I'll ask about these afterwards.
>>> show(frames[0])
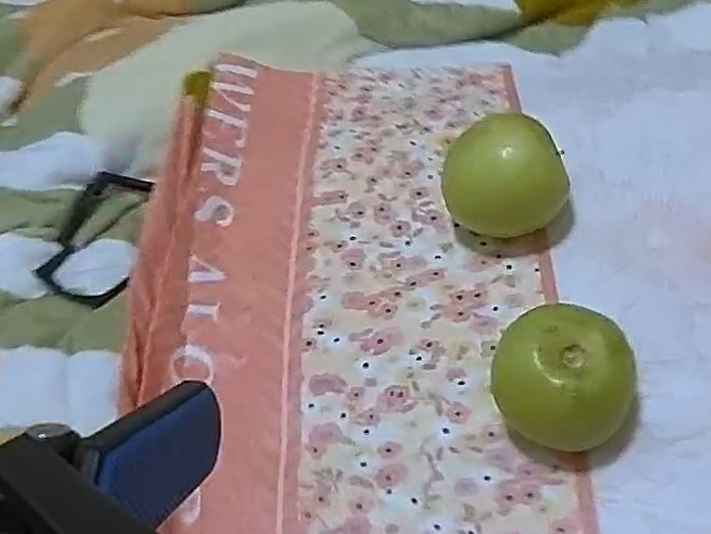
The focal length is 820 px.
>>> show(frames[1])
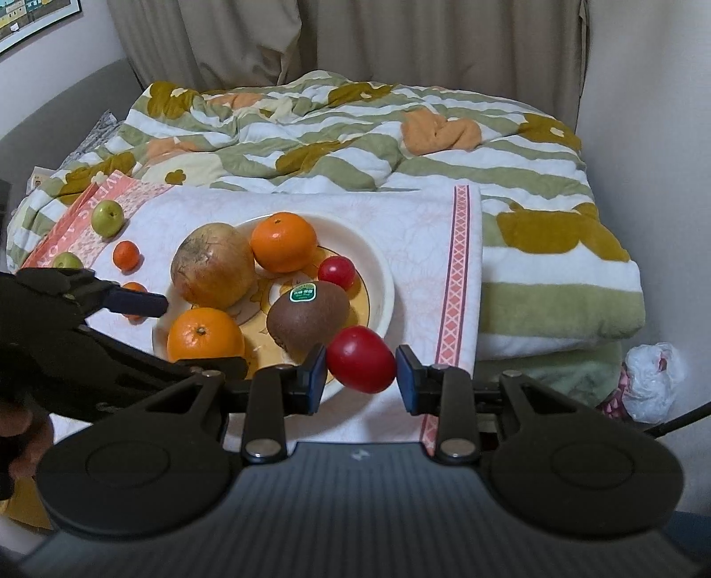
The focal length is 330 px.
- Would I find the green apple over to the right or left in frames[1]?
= left
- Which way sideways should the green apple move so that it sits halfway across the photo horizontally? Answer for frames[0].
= left
